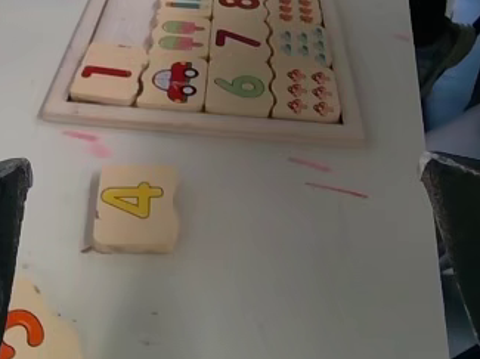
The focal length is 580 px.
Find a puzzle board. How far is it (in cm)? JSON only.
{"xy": [129, 11], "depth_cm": 30.2}
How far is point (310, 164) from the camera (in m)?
0.223
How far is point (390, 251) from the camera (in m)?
0.193
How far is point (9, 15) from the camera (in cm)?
29.9
